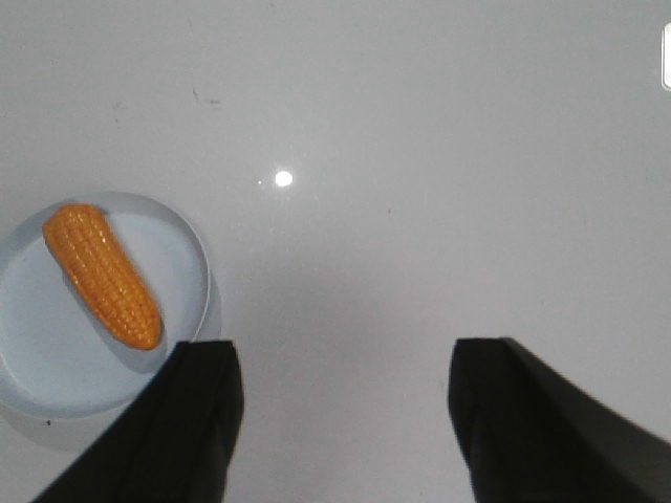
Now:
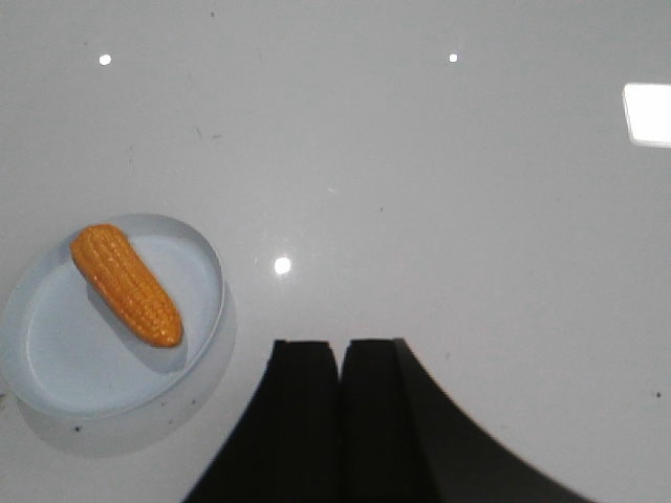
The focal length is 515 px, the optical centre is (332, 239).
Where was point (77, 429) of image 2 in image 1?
[48, 422]
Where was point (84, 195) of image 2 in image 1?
[63, 157]
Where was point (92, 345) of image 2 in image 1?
[67, 335]
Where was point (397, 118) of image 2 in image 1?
[415, 100]
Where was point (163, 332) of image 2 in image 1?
[139, 336]
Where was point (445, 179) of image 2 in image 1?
[458, 181]
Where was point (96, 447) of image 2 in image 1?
[68, 447]
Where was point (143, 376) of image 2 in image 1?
[118, 375]
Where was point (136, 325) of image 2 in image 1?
[112, 327]
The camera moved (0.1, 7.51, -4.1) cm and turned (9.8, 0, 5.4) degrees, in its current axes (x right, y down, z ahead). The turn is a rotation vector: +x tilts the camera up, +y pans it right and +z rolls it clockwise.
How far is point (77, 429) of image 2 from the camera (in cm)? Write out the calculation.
Same point in image 1: (48, 422)
Lens distortion: small
Corrected for the turn = (48, 422) rotated by (-9.8, 0, -5.4) degrees = (48, 558)
Shift in y = 558 − 429 = 129 px
Pixels from centre = 558 − 239 = 319 px
Depth = (focal length × move down − pixels from centre × move ahead) / shift = (515 × 7.51 − 319 × (-4.1)) / 129 = (3867.65 − (-1307.9)) / 129 = 5175.55 / 129 = 40.1 cm
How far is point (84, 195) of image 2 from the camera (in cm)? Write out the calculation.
Same point in image 1: (63, 157)
Lens distortion: small
Corrected for the turn = (63, 157) rotated by (-9.8, 0, -5.4) degrees = (63, 271)
Shift in y = 271 − 195 = 76 px
Pixels from centre = 271 − 239 = 32 px
Depth = (focal length × move down − pixels from centre × move ahead) / shift = (515 × 7.51 − 32 × (-4.1)) / 76 = (3867.65 − (-131.2)) / 76 = 3998.85 / 76 = 52.6 cm
